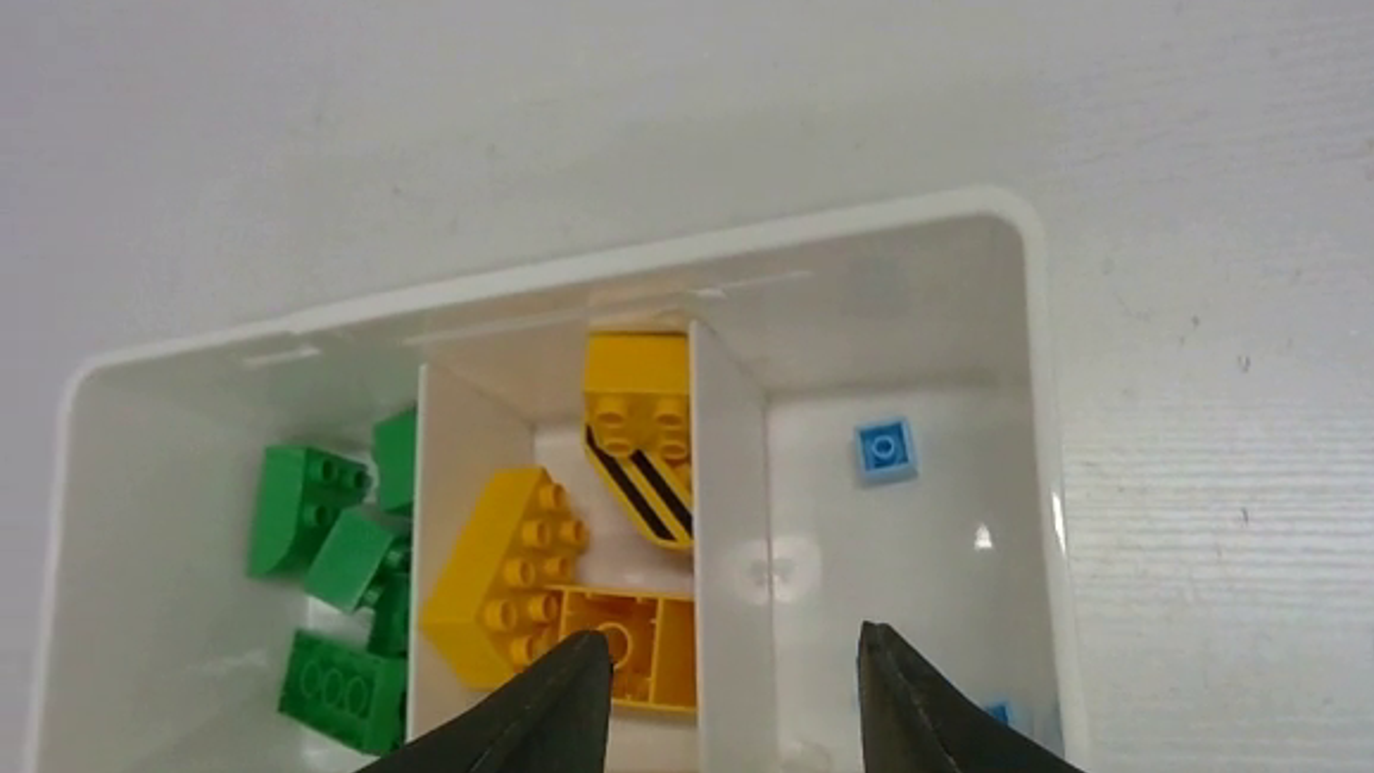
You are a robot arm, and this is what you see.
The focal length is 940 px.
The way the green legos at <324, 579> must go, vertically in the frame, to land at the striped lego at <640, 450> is up.
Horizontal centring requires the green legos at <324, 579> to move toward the right.
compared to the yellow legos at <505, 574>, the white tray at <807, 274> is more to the right in this shot.
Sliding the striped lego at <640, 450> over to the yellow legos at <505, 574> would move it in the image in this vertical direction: down.
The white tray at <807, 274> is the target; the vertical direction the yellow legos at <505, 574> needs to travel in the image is up.
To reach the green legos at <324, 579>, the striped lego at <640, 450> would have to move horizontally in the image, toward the left.
